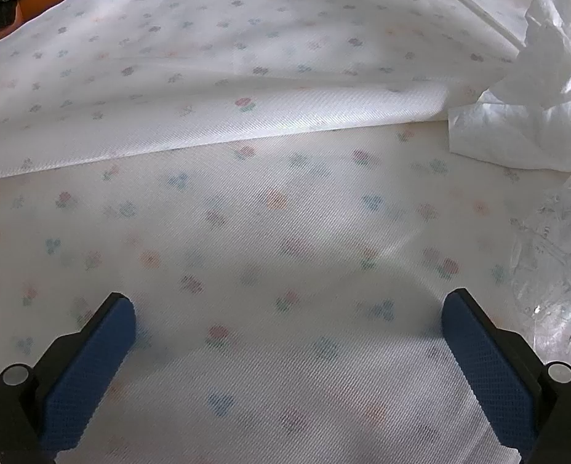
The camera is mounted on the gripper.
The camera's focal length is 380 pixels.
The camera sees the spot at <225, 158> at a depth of 149mm.
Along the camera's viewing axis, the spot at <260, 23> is 200mm out.
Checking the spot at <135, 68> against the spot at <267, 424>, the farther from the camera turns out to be the spot at <135, 68>.
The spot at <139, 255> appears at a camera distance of 129mm.
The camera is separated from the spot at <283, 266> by 127mm.
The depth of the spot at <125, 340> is 107mm.
